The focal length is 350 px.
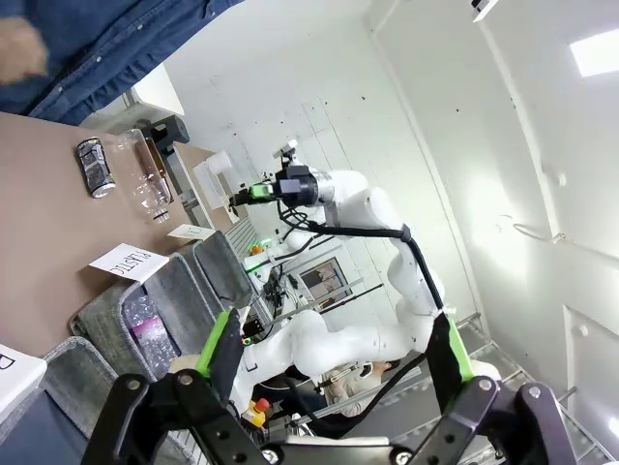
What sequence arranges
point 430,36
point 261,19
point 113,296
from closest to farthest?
point 113,296 → point 430,36 → point 261,19

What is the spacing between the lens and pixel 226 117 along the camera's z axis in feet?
12.34

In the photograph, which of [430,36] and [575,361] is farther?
[430,36]

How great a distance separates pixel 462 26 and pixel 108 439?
3.08m

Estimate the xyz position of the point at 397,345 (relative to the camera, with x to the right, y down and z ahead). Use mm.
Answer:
(236, 289, 894)

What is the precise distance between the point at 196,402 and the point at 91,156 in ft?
2.15

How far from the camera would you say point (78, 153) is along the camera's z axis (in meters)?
0.58

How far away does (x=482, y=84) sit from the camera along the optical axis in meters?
2.42

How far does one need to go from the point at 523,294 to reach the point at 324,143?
2.63 m

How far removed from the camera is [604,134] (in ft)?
4.65

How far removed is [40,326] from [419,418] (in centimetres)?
344.1

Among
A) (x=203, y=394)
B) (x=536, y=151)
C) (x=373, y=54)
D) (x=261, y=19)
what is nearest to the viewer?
(x=203, y=394)

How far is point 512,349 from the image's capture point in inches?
132.03

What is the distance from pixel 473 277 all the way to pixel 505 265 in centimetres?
82.2

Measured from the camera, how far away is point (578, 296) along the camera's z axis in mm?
2059

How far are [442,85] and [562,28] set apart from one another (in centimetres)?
165.6

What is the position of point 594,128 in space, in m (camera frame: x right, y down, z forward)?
(1.658, -0.635, 1.482)

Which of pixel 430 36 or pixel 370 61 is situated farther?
pixel 370 61

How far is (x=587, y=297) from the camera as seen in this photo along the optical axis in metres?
1.96

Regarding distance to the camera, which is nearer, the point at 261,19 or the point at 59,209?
the point at 59,209

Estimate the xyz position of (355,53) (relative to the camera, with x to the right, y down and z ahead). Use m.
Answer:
(0.540, -2.151, 3.704)

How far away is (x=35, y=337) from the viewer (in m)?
0.33

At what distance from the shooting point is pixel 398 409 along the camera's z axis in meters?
3.30
